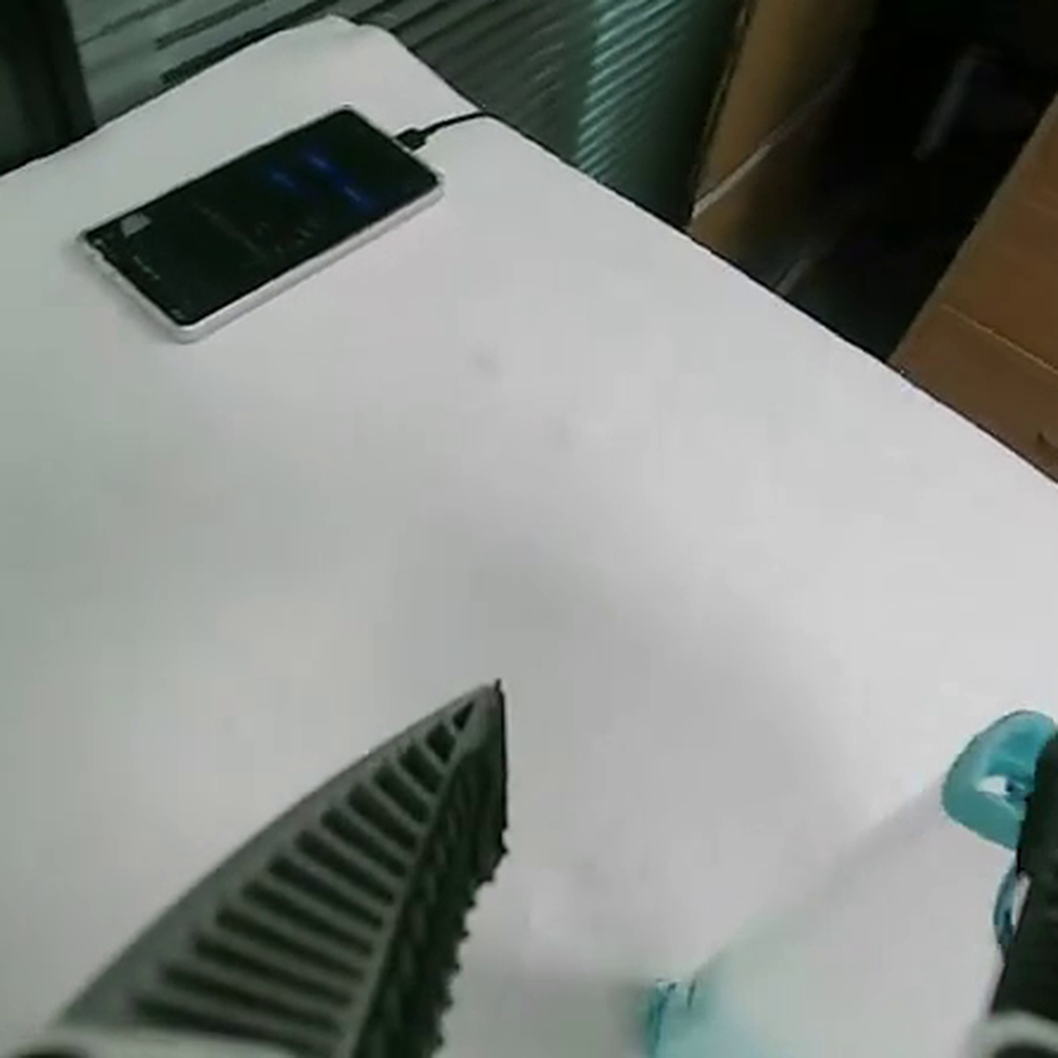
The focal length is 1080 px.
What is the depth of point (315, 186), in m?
0.463
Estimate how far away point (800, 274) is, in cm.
145.3
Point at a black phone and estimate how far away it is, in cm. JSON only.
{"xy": [262, 215], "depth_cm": 45.1}
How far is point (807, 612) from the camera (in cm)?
42.8
